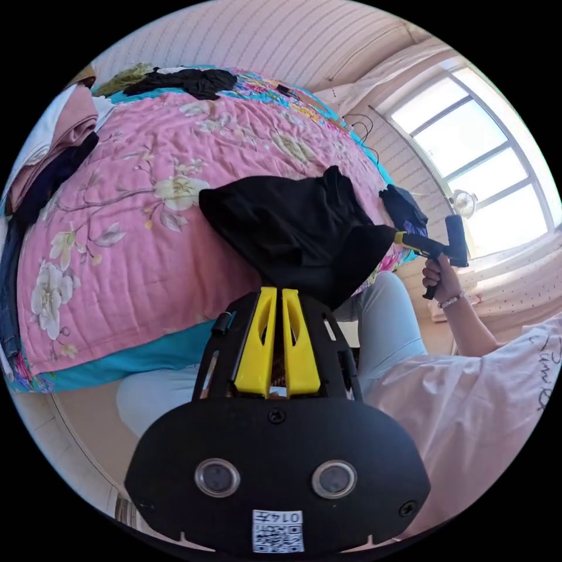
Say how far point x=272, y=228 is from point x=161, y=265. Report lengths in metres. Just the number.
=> 0.171
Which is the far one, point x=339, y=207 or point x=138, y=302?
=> point x=339, y=207
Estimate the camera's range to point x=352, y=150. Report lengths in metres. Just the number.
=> 0.638
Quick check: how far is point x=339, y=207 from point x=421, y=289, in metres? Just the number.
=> 1.522
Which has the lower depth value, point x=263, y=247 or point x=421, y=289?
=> point x=263, y=247
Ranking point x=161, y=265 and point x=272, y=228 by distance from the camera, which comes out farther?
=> point x=272, y=228
